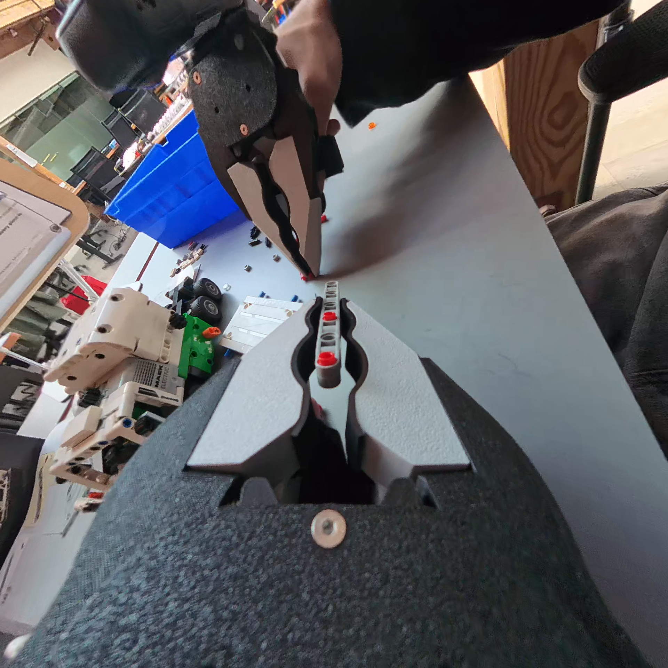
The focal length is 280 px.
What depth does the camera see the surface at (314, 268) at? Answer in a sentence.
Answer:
I'd estimate 242 mm.
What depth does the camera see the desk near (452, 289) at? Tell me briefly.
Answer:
Maybe 175 mm.
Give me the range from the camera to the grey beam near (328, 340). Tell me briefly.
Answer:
100 mm from the camera.
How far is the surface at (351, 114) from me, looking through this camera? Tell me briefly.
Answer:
256 mm.
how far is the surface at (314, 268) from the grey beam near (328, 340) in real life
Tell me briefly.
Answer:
About 155 mm.
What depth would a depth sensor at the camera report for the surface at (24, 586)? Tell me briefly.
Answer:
Looks like 248 mm.
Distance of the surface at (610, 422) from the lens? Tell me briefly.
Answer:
Looks like 110 mm.
